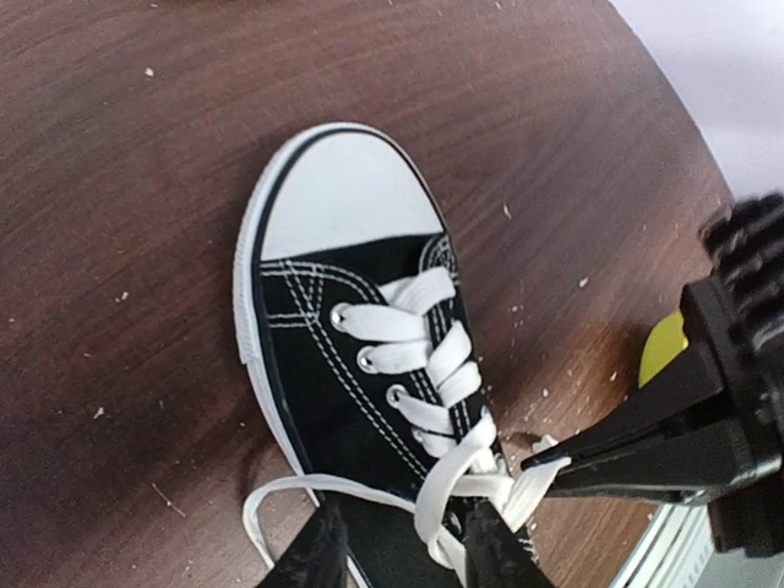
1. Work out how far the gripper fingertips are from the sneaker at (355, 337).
6.1 centimetres in a straight line.
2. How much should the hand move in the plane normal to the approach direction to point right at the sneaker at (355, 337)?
The gripper should go 1.7 centimetres left and 2.2 centimetres up.
